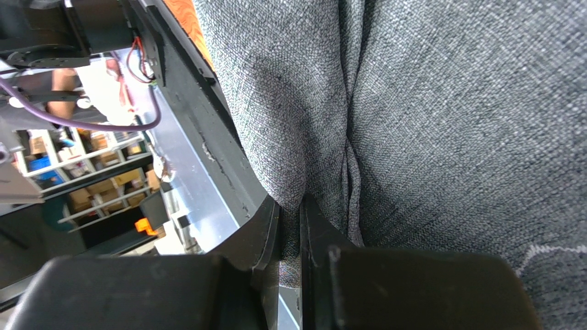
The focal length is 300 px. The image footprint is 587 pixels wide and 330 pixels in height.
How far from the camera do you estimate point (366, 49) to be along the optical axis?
0.11 meters

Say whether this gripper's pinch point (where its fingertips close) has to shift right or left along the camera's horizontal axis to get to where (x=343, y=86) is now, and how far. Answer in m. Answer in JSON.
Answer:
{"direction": "right", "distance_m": 0.022}

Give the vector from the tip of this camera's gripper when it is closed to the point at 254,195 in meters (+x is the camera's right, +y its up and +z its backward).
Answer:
(-0.032, -0.011, -0.119)

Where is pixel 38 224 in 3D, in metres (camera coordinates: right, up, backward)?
(-3.319, -0.797, -3.864)

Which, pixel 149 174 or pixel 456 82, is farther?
pixel 149 174

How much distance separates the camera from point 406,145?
0.11 meters

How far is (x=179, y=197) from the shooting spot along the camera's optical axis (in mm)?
713

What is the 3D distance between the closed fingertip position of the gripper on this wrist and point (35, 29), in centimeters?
34.8

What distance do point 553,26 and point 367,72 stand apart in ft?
0.18

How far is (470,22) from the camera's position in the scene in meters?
0.08

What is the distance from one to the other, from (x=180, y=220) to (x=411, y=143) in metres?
0.71

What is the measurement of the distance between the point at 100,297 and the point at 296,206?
9.2 centimetres

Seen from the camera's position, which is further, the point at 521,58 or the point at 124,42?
the point at 124,42

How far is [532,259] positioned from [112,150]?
452.2cm

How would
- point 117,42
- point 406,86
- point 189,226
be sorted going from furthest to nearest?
1. point 189,226
2. point 117,42
3. point 406,86

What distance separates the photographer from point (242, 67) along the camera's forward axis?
11.0cm

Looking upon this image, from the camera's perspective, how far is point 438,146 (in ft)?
0.33

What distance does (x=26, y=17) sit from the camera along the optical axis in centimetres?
30.4

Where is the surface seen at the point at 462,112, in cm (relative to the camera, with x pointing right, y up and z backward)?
(5.2, 1.6, -8.9)

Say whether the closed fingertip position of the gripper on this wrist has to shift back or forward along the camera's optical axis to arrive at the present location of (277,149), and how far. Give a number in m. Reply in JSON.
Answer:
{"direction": "back", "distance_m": 0.032}

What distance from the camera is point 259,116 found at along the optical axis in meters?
0.11

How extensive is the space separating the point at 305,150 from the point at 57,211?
5.05 meters

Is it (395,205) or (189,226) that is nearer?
(395,205)

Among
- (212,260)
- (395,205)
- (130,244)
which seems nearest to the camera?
(212,260)

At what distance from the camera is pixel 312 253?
7.4cm

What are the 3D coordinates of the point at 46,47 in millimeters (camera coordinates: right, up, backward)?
(-264, 126, -317)
